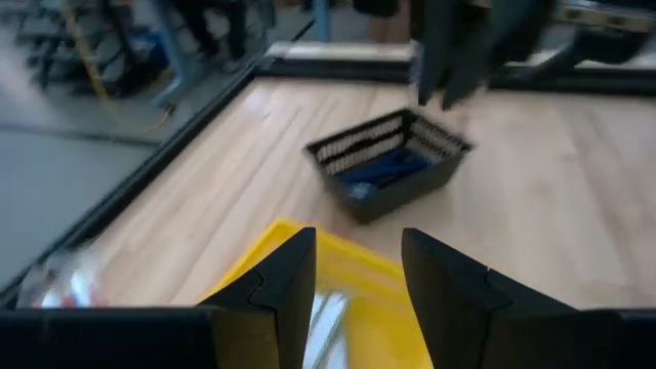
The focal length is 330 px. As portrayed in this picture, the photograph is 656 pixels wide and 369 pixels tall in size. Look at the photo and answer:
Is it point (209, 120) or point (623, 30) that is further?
point (209, 120)

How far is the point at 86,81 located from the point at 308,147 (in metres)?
3.115

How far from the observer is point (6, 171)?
6.559 ft

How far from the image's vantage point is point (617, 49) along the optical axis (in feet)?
0.632

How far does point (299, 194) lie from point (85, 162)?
2.201 meters

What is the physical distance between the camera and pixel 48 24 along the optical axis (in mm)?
2413

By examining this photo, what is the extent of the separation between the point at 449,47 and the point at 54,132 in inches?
116.36

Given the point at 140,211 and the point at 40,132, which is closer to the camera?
the point at 140,211

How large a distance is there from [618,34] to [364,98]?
386 millimetres

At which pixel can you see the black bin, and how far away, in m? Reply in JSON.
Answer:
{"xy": [405, 195], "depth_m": 0.347}

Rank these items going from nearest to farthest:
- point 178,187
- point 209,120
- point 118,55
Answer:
point 178,187 → point 209,120 → point 118,55

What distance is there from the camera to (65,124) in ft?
7.870

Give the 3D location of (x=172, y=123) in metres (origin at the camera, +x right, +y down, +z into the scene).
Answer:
(-1.101, -0.448, 2.302)

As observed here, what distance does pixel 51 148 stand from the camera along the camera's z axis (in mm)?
2171

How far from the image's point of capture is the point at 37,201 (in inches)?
69.75

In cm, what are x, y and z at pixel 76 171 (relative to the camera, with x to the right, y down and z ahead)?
(-151.2, -9.6, 195.3)

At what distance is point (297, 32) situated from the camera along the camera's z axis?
3.395 metres

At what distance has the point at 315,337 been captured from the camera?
9.98 inches
